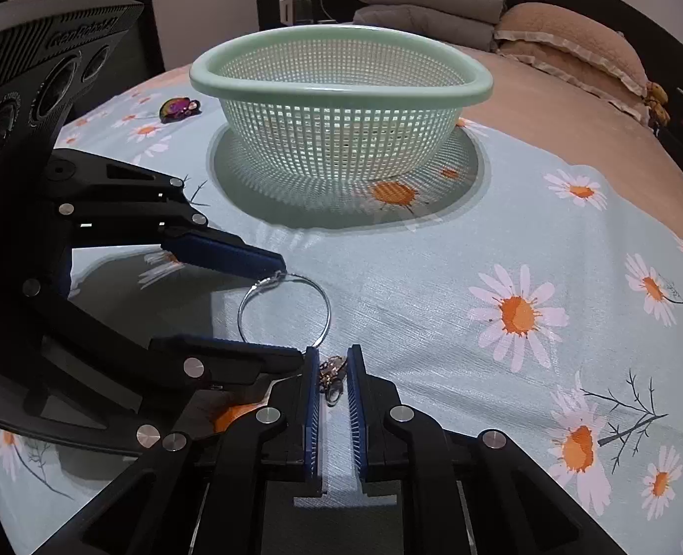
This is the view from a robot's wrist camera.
[request] Between the spot at pixel (197, 43) and the spot at pixel (223, 234), which is further from where the shot was taken? Answer in a sentence.
[reply] That would be the spot at pixel (197, 43).
[request] Work out how far the spot at pixel (531, 116) is from the spot at pixel (467, 438). Measure in cm. Tell me briefly.
[reply] Best guess: 40.3 centimeters.
[request] Give me the range from the camera to the spot at pixel (573, 377). Measure in cm. Tell me briefly.
[reply] 10.2 centimeters or so.
[request] What's the camera's distance to the spot at pixel (316, 20)? Measure in cm. Tell me briefly.
[reply] Around 125.6 centimeters.
